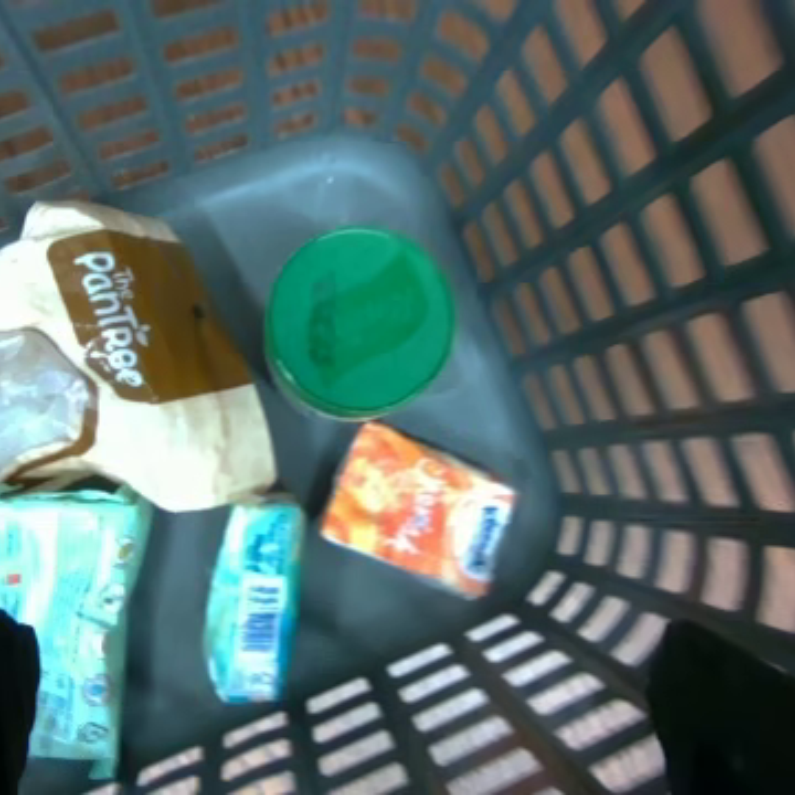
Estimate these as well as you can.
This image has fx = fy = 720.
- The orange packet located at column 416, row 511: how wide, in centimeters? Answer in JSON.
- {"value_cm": 4.9}
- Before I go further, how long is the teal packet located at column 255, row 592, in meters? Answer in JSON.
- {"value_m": 0.074}
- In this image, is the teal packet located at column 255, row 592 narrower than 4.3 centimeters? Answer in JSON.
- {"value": true}
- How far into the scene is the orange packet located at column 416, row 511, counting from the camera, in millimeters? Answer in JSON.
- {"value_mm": 296}
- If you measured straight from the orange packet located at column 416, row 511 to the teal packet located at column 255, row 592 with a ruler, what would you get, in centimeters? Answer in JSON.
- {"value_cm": 7.4}
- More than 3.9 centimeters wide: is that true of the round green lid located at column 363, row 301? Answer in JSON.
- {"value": true}
